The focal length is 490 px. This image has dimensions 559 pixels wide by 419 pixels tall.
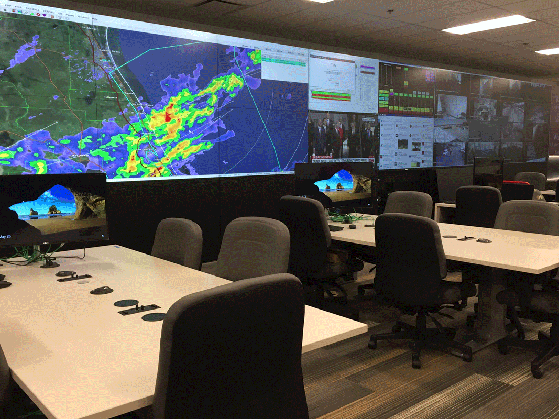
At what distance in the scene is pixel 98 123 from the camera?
459cm

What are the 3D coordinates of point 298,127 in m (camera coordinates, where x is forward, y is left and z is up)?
(6.16, -0.24, 1.04)

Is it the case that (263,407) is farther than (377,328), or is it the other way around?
(377,328)

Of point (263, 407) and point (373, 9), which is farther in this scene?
point (373, 9)

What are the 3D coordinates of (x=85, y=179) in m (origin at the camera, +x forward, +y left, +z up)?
(2.89, 1.16, 0.18)

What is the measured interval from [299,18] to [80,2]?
2.47 metres

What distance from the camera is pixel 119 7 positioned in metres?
5.17

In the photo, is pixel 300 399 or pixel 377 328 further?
pixel 377 328

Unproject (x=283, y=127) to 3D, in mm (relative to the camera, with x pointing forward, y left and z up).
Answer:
(6013, -51, 1020)

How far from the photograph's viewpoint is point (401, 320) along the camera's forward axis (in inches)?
151

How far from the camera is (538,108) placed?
9.84 m

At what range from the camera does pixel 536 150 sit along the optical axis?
9.90m

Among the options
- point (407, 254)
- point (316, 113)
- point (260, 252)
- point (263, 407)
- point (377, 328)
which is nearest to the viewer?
point (263, 407)

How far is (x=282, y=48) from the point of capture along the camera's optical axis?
5.91 meters

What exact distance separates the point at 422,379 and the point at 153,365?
2.04m

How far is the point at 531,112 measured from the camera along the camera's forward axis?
9.69 meters

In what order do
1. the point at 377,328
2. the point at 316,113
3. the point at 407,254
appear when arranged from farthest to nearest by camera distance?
the point at 316,113, the point at 377,328, the point at 407,254

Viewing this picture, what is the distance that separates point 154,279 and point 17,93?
2656mm

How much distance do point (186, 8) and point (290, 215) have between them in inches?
118

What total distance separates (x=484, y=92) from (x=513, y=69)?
6.07 ft

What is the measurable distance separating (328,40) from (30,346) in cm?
637

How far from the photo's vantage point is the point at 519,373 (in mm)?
3049

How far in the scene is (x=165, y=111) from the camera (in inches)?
197
